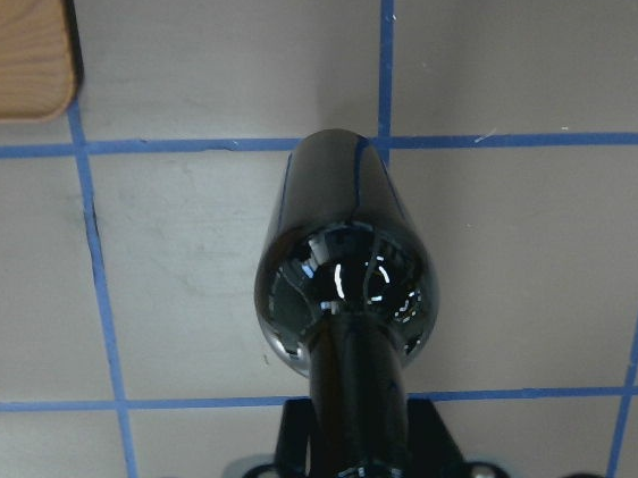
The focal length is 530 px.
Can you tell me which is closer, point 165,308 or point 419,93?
point 419,93

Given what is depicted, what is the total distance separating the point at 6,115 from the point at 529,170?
41.5cm

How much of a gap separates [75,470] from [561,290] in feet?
1.609

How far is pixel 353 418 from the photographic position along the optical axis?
0.432 ft

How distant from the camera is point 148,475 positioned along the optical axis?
0.516 metres

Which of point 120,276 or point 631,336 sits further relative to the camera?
point 631,336

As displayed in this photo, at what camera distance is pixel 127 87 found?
0.402m

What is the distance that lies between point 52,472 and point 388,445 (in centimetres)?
51.2

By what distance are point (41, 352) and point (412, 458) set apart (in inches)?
17.43

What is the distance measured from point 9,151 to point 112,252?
0.364ft

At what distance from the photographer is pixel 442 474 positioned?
0.383 feet

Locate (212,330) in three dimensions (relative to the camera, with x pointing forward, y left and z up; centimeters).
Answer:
(46.9, 9.5, -8.2)

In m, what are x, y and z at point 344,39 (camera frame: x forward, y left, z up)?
(0.395, -0.019, 0.150)

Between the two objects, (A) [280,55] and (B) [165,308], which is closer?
(A) [280,55]

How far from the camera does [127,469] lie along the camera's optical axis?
51.3 centimetres

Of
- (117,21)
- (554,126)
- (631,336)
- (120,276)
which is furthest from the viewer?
(631,336)

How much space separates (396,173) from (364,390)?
1.004 ft

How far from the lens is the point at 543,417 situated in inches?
19.90

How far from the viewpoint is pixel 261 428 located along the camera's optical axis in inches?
19.76

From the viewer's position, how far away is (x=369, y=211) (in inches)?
7.87

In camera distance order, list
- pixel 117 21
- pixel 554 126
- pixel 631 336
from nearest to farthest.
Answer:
1. pixel 117 21
2. pixel 554 126
3. pixel 631 336

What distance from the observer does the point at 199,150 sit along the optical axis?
1.372 feet

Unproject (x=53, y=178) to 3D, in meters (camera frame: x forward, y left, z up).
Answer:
(0.422, 0.213, 0.048)
